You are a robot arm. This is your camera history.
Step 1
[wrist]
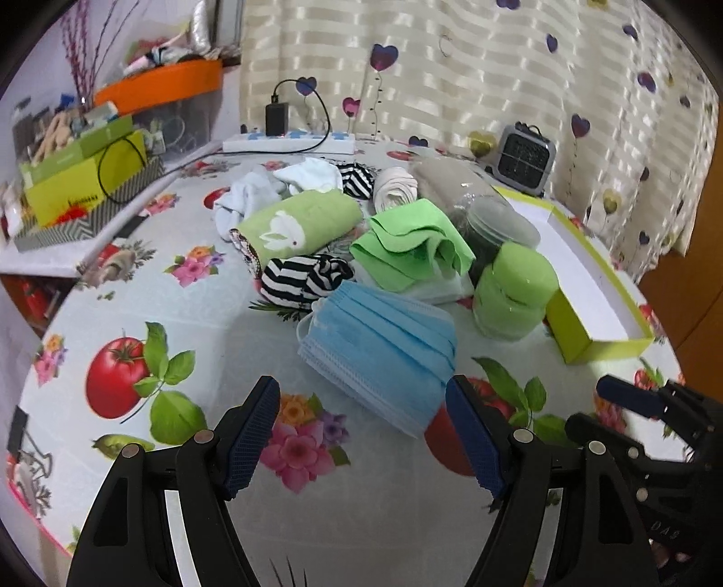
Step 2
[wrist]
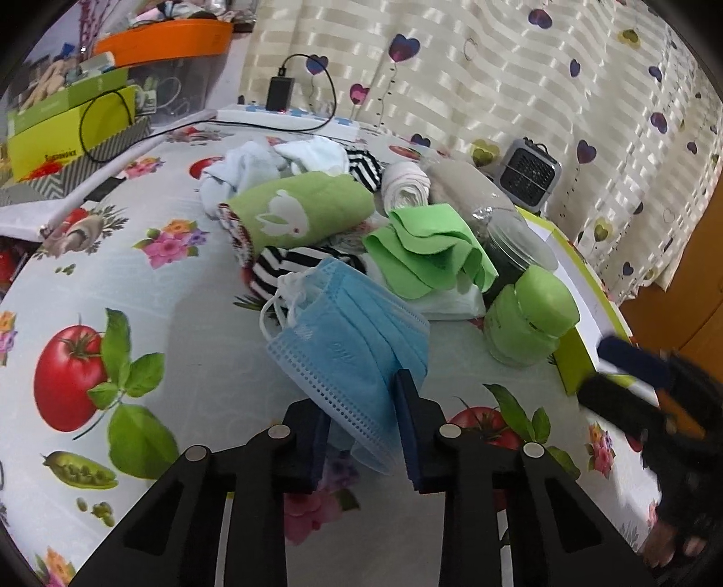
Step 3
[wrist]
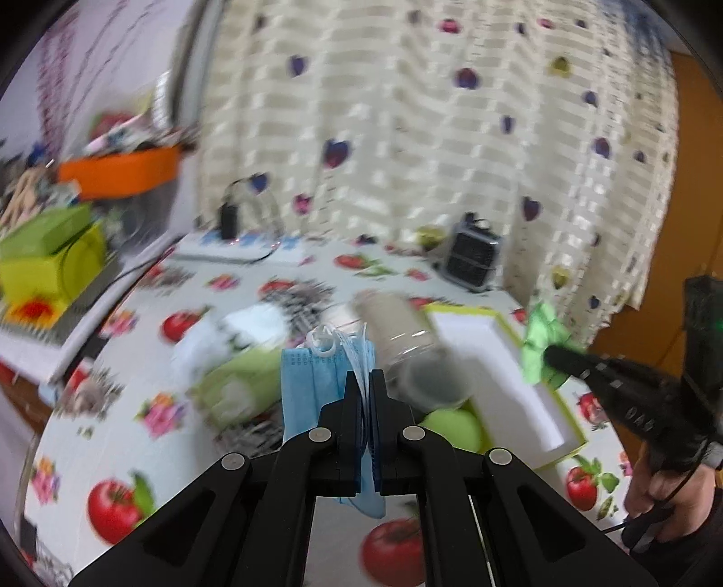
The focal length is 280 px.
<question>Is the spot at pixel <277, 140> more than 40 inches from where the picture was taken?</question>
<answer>no</answer>
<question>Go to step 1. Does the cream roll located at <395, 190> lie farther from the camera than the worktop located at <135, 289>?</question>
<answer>yes</answer>
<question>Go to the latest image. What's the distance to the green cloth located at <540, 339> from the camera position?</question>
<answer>Maybe 6.8 inches.</answer>
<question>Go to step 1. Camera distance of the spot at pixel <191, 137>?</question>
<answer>It's roughly 17.7 inches from the lens.</answer>
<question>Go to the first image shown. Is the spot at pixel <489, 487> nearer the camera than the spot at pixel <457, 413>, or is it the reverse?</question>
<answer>It's the spot at pixel <489, 487>.</answer>
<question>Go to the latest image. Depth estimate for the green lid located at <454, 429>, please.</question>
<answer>Roughly 8.1 inches from the viewpoint.</answer>
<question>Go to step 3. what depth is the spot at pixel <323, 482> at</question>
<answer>Close to 2.5 inches.</answer>
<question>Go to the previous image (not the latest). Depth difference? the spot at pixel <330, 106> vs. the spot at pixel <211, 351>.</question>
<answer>The spot at pixel <330, 106> is 13.6 inches farther back.</answer>
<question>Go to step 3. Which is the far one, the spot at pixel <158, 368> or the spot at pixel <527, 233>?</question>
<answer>The spot at pixel <527, 233> lies farther out.</answer>
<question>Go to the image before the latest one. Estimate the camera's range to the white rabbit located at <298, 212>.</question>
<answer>The camera is 7.0 inches from the white rabbit located at <298, 212>.</answer>
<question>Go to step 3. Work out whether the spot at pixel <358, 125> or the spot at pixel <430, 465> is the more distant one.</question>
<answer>The spot at pixel <358, 125> is farther.</answer>
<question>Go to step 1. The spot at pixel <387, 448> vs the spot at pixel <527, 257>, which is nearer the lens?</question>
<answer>Closer: the spot at pixel <387, 448></answer>
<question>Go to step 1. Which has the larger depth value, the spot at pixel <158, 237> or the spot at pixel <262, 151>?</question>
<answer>I think the spot at pixel <262, 151>.</answer>
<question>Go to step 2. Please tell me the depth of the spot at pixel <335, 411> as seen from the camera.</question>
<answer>3.6 inches from the camera.</answer>
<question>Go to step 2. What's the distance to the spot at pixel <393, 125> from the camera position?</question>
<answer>It's roughly 20.2 inches from the lens.</answer>
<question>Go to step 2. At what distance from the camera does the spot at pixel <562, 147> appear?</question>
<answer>Depth: 19.0 inches.</answer>
